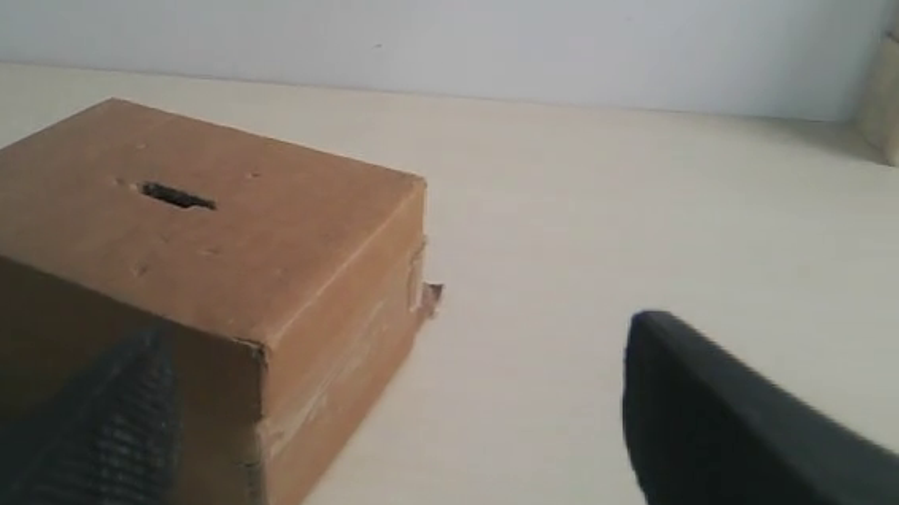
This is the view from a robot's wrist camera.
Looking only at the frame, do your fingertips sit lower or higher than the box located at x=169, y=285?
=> lower
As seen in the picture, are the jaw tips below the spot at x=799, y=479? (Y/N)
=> N
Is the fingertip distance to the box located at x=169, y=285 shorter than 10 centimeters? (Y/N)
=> N
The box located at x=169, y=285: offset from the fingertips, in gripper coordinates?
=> 8.1 centimeters left / 7.1 centimeters down / 15.5 centimeters forward
